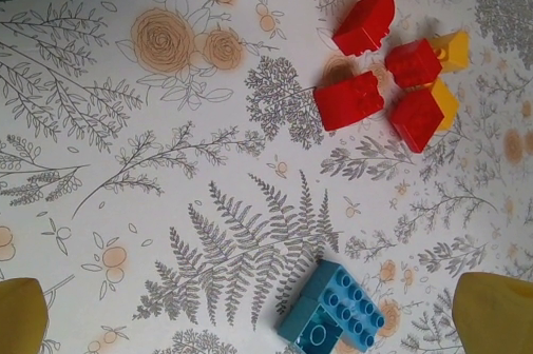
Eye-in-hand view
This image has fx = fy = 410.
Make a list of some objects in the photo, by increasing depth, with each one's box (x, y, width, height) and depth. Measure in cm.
- blue toy brick: [301, 260, 84, 92], 28.1 cm
- red toy brick: [313, 72, 71, 59], 30.1 cm
- red toy brick: [385, 39, 57, 49], 33.2 cm
- red toy brick: [389, 88, 55, 65], 33.3 cm
- yellow toy brick: [427, 31, 42, 42], 34.9 cm
- yellow toy brick: [429, 78, 30, 53], 36.8 cm

